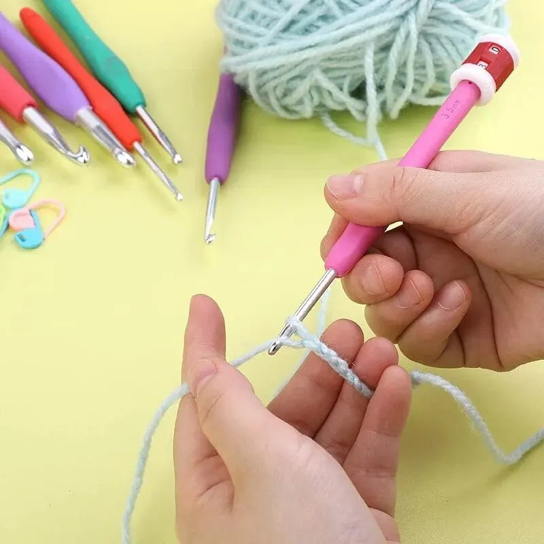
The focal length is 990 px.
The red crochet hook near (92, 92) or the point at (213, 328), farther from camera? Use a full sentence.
Depth comparison of the red crochet hook near (92, 92) and the point at (213, 328): the farther is the red crochet hook near (92, 92).

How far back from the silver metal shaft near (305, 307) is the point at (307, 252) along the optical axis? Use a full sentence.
Relative to the silver metal shaft near (305, 307), the point at (307, 252) is further back by 8.5 centimeters.

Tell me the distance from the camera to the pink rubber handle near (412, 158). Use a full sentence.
Along the camera's viewing axis, the pink rubber handle near (412, 158) is 40.4 centimeters out.

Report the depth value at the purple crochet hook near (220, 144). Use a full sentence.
The purple crochet hook near (220, 144) is at a depth of 48.7 centimeters.

